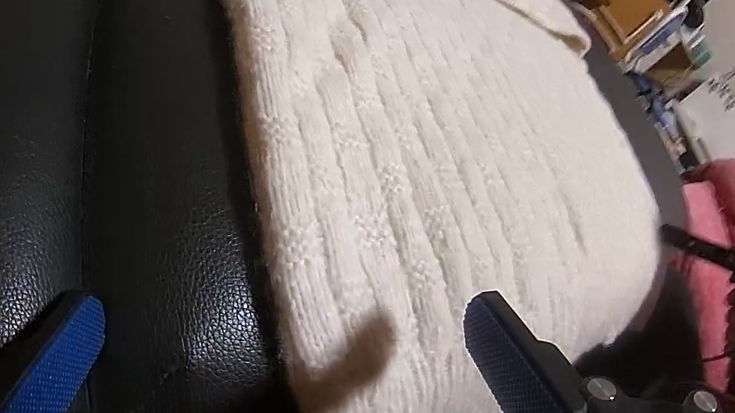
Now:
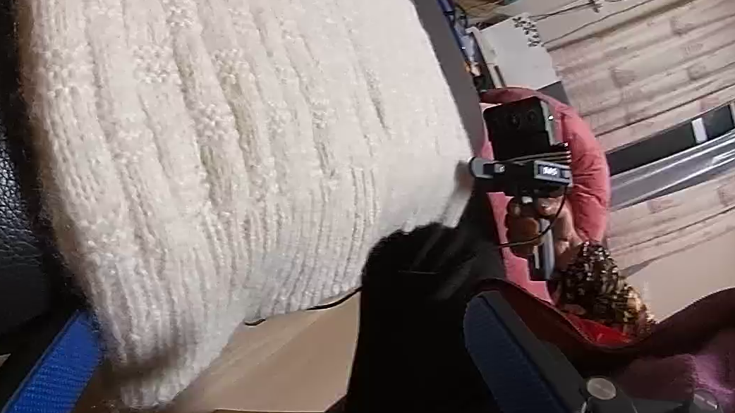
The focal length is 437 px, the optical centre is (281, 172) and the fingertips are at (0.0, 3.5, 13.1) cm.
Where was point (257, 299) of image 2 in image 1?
out of view
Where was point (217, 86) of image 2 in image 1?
[427, 243]
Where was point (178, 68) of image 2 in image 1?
[393, 231]
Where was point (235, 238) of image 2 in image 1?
[438, 372]
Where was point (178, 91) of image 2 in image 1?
[393, 251]
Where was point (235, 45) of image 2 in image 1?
[443, 201]
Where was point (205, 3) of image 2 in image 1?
[414, 164]
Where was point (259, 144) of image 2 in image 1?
[463, 290]
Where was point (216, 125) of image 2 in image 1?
[426, 279]
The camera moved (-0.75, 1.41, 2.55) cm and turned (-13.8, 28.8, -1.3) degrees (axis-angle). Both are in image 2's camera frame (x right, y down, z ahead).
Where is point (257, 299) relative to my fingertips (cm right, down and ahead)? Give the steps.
Match in image 1: out of view, so can't triangulate
Estimated depth: about 14.9 cm
Right of the camera: about -0.8 cm
Down from the camera: about 4.5 cm
Offset = (right, down, depth) - fingertips = (-0.8, 4.5, 14.9) - (0.0, 3.5, 13.1) = (-0.8, 1.0, 1.8) cm
Would the fingertips close on that exact spot? no
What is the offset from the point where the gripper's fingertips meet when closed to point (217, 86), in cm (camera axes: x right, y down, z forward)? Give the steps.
Match in image 1: (427, 243)
Lens distortion: too large to triangulate
Estimated depth: about 12.6 cm
Right of the camera = (x - centre x) * depth / focal length = (217 - 281) * 12.6 / 437 = -1.8 cm
Down from the camera = (y - centre y) * depth / focal length = (86 - 172) * 12.6 / 437 = -2.5 cm
Offset = (right, down, depth) - fingertips = (-1.8, -2.5, 12.6) - (0.0, 3.5, 13.1) = (-1.8, -6.0, -0.5) cm
Would the fingertips close on that exact spot? no
